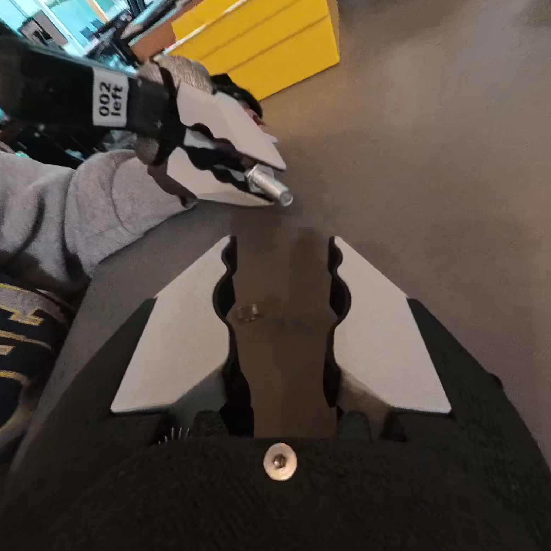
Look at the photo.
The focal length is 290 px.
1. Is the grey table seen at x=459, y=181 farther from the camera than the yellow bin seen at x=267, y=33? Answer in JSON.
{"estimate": false}
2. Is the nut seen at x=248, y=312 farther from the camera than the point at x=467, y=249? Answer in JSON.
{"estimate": true}
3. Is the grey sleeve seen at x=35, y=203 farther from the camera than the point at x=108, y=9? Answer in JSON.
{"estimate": false}
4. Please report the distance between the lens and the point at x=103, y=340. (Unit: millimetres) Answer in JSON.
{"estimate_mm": 262}
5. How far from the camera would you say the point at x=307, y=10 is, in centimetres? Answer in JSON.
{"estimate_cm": 29.1}
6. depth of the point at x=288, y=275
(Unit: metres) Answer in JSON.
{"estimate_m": 0.200}
